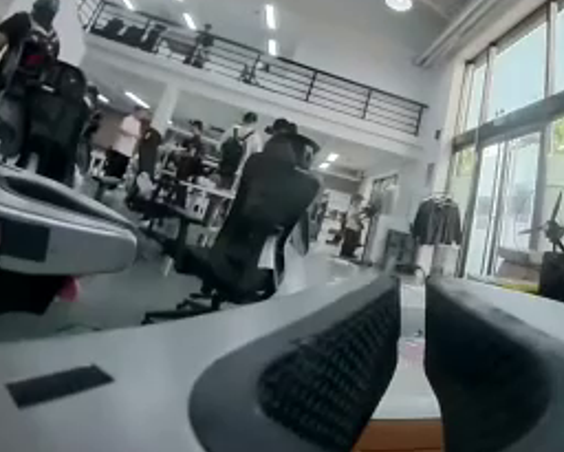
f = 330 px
**Question:** Tell me the distance from the camera to pixel <380, 60>. Use cm. Number only.
**Answer:** 711

**Question:** Tell me the distance from the camera to pixel <197, 23>. Use cm. Number only.
**Answer:** 779

**Question:** Tell me the distance from the camera to pixel <322, 71>. Use cm. Number only.
**Answer:** 720

**Question:** Tell me the distance from the camera to pixel <465, 221>. Use cm. Number only.
**Answer:** 527

**Question:** Tell me the distance from the camera to pixel <362, 126>. Use cm. Number only.
**Answer:** 722

**Question:** Tell me the distance from the camera to pixel <150, 254>. Use cm. Number only.
**Answer:** 367

**Question:** How far away from the viewer does pixel <512, 25> sit, in cm? Number only.
**Answer:** 427

